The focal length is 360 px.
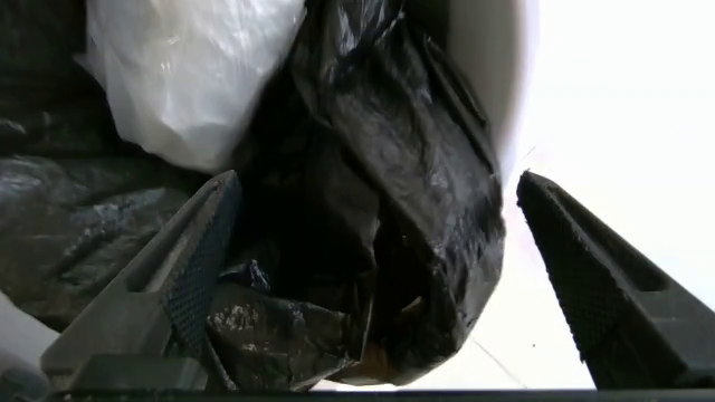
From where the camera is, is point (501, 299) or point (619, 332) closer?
point (619, 332)

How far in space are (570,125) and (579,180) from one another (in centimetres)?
6.9

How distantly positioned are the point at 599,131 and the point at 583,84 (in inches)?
2.40

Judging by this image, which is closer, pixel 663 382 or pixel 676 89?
pixel 663 382

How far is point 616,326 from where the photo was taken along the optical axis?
0.094 metres

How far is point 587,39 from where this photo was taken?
40.8 cm

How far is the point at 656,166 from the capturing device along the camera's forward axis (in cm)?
45.3

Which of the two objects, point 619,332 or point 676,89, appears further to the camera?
point 676,89

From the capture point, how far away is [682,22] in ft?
1.370

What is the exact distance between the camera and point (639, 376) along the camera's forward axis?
0.283ft

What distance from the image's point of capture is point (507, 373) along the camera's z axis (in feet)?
1.615

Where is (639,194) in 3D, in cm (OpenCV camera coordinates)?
(36.3, -0.6, 45.8)

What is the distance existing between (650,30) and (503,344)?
0.421m

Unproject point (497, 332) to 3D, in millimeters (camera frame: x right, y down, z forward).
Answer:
(187, 175, 476)

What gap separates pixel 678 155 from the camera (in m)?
0.453

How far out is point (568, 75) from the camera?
0.413 meters

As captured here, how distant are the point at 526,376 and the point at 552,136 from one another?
33.0cm

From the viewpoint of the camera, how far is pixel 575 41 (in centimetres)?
40.7

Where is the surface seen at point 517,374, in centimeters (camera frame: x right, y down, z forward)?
(22.3, 24.2, 49.5)

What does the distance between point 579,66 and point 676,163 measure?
0.624ft

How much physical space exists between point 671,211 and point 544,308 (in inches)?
8.24
